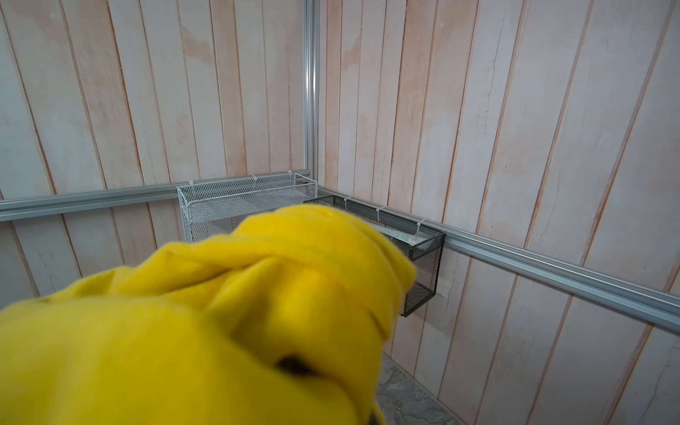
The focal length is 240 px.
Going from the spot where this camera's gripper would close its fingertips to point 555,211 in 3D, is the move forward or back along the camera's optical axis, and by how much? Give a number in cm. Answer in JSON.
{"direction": "forward", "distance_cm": 27.2}

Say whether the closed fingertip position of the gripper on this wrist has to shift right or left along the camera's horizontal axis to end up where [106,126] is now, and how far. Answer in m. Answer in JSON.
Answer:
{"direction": "left", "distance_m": 0.450}

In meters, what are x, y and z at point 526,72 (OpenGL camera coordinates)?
(0.317, 0.199, -0.370)

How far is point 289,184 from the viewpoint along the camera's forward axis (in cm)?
73.0

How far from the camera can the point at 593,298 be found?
1.032ft

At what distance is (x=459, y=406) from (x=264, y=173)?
726 millimetres

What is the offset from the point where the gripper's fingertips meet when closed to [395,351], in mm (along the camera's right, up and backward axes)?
(198, -317, -555)

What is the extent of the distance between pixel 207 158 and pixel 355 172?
0.396m

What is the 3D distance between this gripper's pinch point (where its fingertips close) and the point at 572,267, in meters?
0.430

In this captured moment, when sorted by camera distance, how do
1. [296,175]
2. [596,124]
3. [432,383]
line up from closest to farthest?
1. [596,124]
2. [432,383]
3. [296,175]

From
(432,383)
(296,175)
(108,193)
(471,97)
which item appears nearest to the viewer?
(471,97)

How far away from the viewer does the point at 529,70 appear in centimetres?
36.7

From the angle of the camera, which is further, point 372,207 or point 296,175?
point 296,175

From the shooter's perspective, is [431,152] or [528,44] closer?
[528,44]

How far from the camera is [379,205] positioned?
23.83 inches

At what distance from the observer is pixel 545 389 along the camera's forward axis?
1.325 feet

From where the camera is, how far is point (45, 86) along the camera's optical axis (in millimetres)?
432

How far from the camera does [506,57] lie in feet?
1.262

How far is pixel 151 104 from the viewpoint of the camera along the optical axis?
0.530 m

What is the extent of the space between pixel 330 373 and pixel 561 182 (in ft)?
1.531

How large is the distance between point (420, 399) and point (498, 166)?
50.3 centimetres

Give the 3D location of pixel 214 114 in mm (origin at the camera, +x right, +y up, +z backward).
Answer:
(-279, 224, -607)

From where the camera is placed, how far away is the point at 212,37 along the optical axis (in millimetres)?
572

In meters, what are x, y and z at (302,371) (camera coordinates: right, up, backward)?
(-0.006, -0.045, -0.071)

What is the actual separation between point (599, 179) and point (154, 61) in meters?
0.816

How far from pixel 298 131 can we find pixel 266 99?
0.132 metres

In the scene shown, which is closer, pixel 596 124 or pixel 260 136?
pixel 596 124
